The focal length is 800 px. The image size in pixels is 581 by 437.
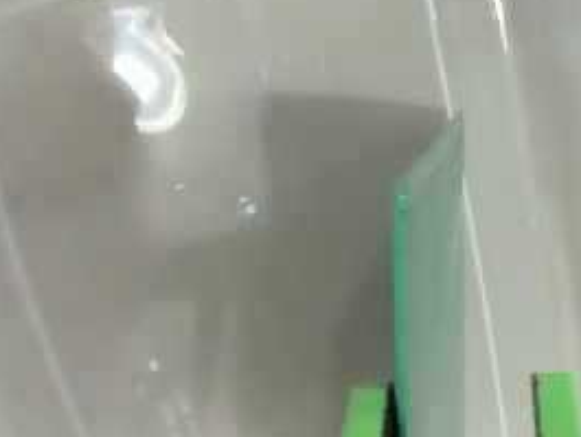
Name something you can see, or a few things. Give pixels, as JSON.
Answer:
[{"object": "green PCB", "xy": [430, 330]}]

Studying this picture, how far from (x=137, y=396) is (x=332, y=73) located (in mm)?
94

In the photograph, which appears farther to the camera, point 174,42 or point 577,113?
point 577,113

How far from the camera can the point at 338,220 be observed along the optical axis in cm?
20.0

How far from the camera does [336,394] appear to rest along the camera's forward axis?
0.701 ft

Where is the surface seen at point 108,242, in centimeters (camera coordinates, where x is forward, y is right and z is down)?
(18.5, -4.3, 0.6)

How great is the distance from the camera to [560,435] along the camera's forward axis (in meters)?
0.120

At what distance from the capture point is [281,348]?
0.205m

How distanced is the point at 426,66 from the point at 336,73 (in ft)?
0.079

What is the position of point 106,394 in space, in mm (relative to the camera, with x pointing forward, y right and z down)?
(195, -48, 44)

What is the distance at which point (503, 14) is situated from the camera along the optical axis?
0.645 ft

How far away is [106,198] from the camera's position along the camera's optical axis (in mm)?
183

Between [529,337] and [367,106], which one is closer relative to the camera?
[367,106]

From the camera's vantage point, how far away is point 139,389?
0.647 feet

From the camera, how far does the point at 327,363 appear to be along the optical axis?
0.689 ft

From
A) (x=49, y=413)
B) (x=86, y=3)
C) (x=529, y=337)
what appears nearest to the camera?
(x=86, y=3)

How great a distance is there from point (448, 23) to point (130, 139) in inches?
3.29

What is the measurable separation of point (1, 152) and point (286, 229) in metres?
0.071
